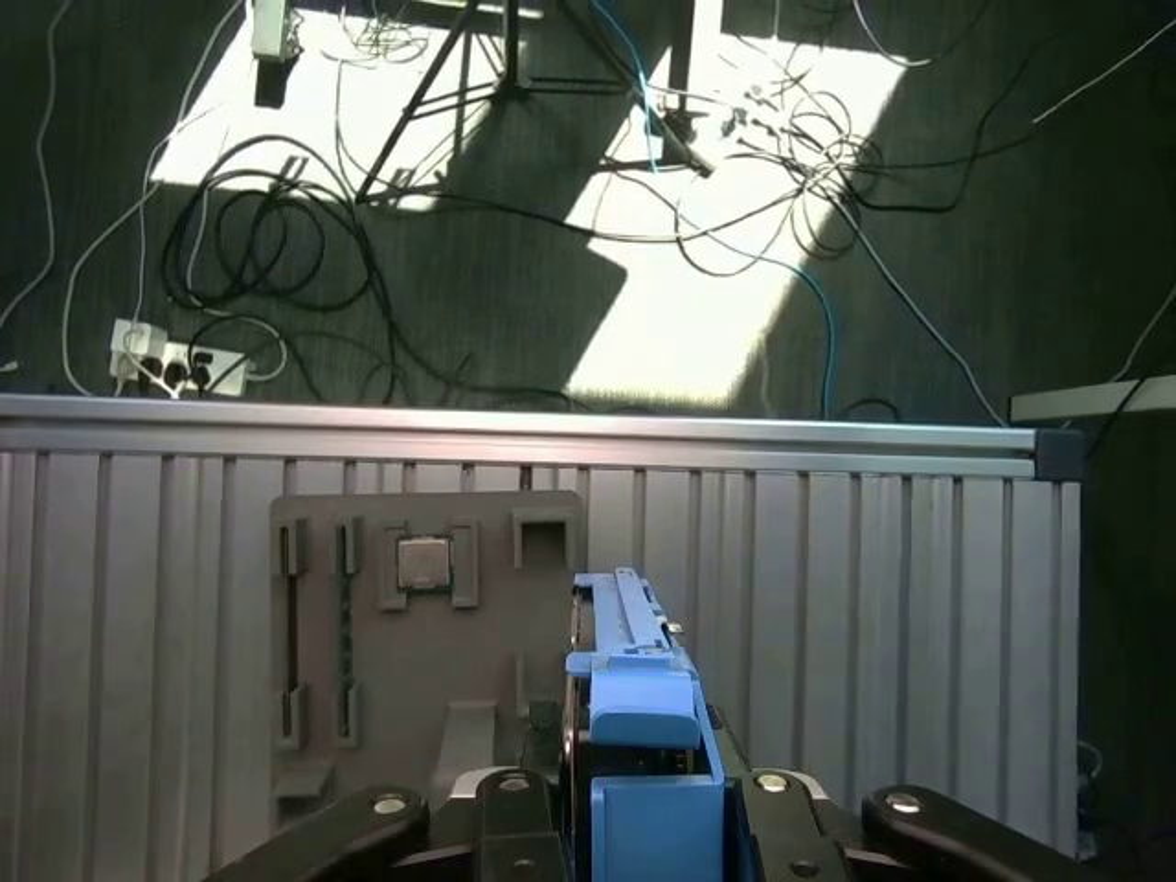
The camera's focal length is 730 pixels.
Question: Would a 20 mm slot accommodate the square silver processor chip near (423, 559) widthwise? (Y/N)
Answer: N

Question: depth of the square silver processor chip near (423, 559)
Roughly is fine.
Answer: The camera is 19 in from the square silver processor chip near (423, 559).

